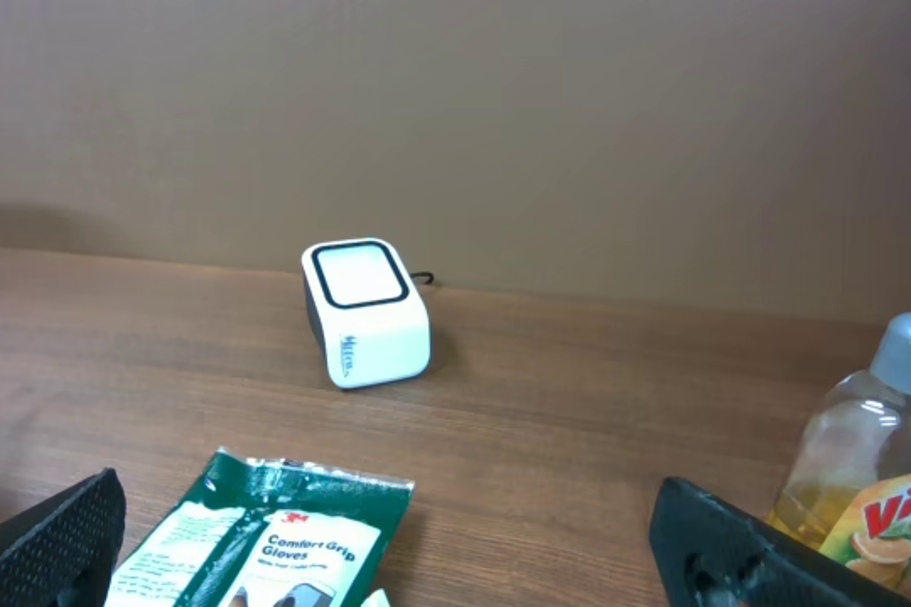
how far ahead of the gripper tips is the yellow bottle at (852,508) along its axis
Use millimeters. Approximately 104 millimeters.
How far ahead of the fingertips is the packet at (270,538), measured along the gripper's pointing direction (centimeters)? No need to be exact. 14 centimeters.
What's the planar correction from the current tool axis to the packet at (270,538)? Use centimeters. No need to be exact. The gripper should go 6 centimeters to the left and 16 centimeters down.
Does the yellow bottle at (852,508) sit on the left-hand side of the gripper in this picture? no
